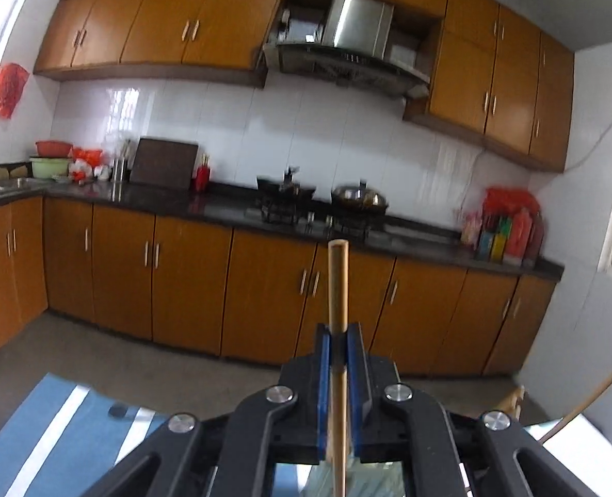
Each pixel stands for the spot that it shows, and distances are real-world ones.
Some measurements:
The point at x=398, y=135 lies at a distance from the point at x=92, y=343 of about 2.15 m.
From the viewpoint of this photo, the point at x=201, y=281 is 1.41 m away.
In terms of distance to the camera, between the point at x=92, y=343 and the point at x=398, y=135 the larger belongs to the point at x=398, y=135.
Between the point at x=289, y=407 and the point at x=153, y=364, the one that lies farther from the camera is the point at x=153, y=364.
